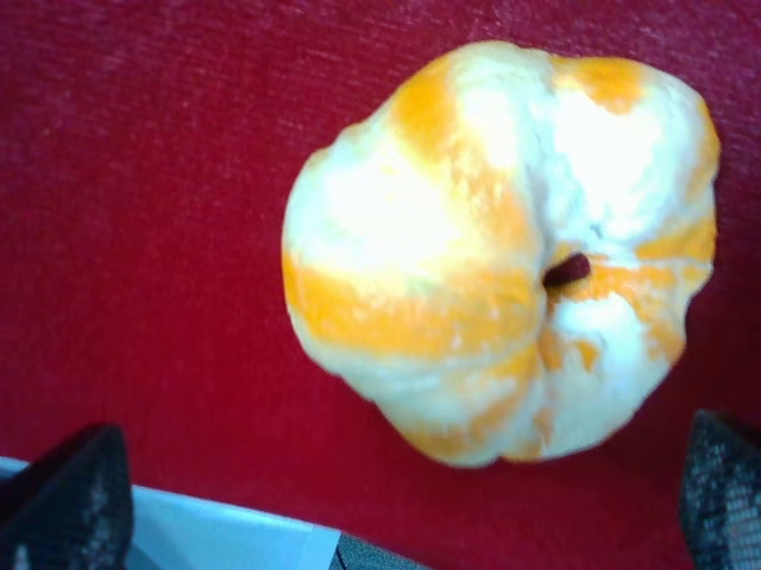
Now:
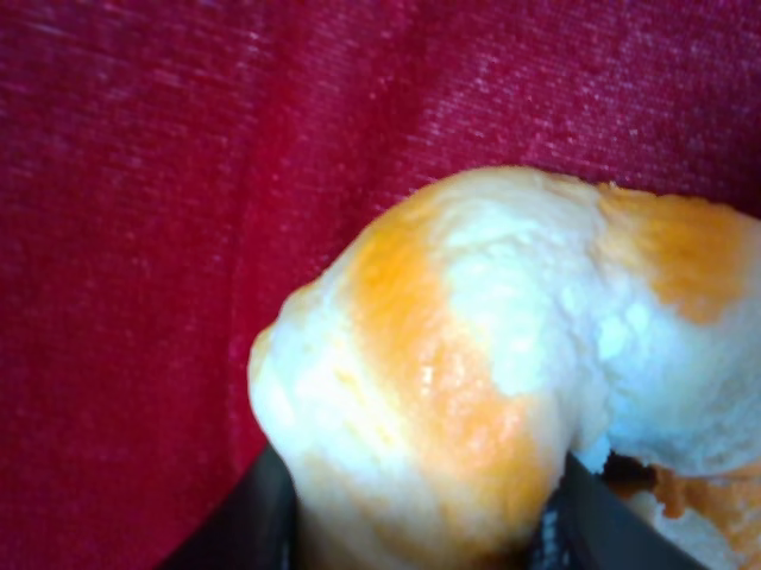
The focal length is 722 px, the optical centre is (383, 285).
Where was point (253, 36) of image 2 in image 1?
out of view
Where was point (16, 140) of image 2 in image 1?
[108, 35]
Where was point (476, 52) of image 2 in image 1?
out of view
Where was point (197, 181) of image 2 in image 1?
[231, 62]
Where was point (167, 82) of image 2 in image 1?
out of view
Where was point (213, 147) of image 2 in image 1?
[241, 37]
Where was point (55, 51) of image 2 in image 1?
out of view
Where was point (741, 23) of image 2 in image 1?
out of view
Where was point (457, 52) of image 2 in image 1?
out of view
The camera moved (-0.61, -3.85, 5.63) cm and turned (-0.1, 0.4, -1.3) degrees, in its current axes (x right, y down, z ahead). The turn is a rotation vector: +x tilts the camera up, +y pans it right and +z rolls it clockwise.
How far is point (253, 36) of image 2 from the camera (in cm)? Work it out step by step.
Match in image 1: out of view, so can't triangulate
Depth by eye: about 11.2 cm
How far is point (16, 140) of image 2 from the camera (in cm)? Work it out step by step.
Match in image 1: (108, 35)
Lens distortion: small
Corrected for the turn = (108, 35) rotated by (0.1, -0.4, 1.3) degrees = (108, 27)
Disparity in y = 27 - 140 = -113 px
Pixels from centre = 27 - 285 = -258 px
Depth = (focal length * move down - pixels from centre * move ahead) / disparity = (722 * (-3.85) - (-258) * 5.63) / (-113) = (-2779.7 - (-1452.54)) / (-113) = -1327.16 / (-113) = 11.7 cm
